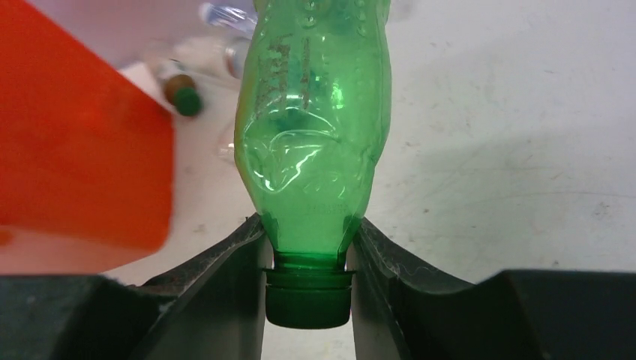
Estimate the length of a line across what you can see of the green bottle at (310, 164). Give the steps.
Physical size ≈ 4.7 cm
Opposite edges: (236, 164), (376, 164)
Apparent size = 376 - 236 = 140 px
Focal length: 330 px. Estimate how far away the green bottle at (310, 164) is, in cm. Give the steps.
Depth = focal length * physical size / apparent size = 330 * 4.7 / 140 = 11.1 cm
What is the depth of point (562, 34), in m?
0.318
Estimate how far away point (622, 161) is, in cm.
26.0
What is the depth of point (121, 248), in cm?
39.3
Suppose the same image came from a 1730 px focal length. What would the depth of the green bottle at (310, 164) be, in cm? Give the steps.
Depth = focal length * physical size / apparent size = 1730 * 4.7 / 140 = 58.1 cm
